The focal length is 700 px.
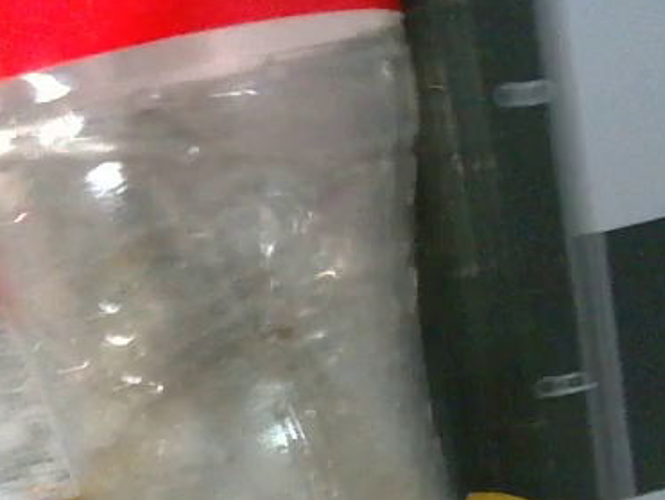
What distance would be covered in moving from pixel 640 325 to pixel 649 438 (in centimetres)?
1.7

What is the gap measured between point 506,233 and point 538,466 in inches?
1.40

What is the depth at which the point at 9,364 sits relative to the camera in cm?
12.4

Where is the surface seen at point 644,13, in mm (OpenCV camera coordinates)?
(40, -30, 94)

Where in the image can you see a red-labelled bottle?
(235,339)

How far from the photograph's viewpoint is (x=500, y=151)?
0.310 feet

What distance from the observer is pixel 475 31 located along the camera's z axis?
0.091 metres

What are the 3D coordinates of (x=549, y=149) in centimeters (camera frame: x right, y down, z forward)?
(2.8, -1.3, 9.4)

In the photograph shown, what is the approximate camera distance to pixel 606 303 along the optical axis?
9.9 centimetres

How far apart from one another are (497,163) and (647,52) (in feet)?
0.078

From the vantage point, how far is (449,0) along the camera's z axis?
9.0 centimetres

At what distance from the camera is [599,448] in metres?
0.103

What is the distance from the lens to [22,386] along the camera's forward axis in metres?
0.125

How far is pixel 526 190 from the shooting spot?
9.5 cm
